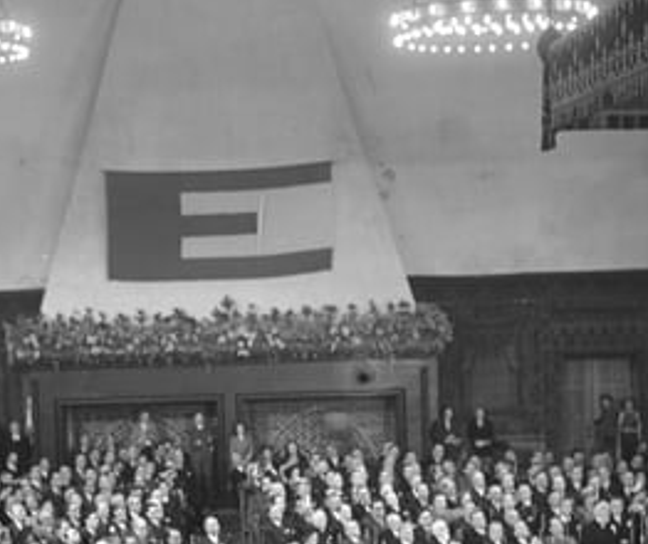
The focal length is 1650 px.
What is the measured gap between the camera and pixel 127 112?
87.1ft

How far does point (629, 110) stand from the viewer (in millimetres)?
16217

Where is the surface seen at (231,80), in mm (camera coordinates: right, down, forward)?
(-1495, -3066, 26663)

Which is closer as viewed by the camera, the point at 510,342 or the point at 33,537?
the point at 33,537

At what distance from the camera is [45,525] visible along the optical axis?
726 inches

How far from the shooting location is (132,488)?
21.7 metres

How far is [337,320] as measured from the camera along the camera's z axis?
2582 centimetres

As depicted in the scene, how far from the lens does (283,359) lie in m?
25.7

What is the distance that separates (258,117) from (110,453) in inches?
250

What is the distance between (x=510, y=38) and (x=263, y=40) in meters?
3.93

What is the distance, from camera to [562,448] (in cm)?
2689

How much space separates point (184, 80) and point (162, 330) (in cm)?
412

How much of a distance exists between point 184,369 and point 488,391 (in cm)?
508

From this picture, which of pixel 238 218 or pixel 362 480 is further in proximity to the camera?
pixel 238 218

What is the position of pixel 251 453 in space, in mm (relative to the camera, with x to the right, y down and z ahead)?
(-1080, 2693, 24304)

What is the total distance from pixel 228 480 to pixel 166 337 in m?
2.42

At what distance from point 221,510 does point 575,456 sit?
555 centimetres

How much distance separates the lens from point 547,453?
24786 mm

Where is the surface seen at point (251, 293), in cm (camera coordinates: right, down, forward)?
(-118, 34, 2668)

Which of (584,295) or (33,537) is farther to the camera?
(584,295)

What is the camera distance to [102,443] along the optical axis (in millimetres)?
25342
